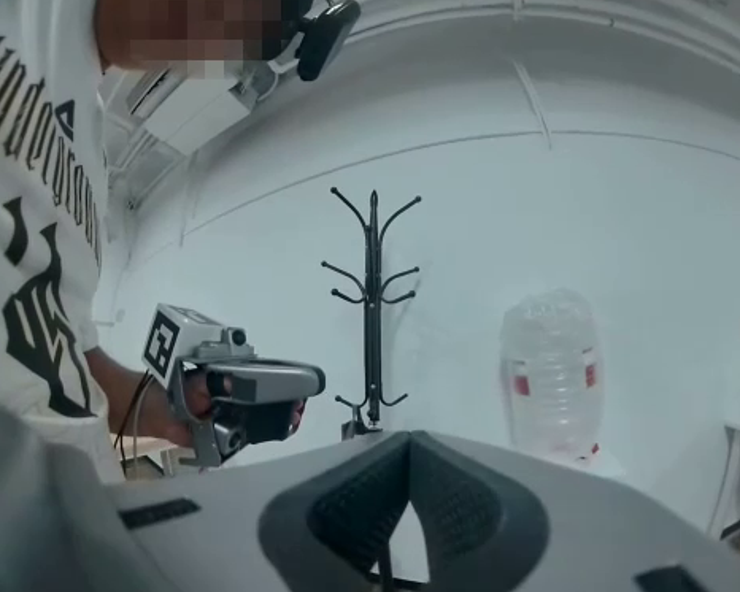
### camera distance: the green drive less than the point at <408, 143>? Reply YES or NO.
No green drive visible

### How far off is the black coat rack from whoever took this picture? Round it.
0.73 m

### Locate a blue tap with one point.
Not in the image

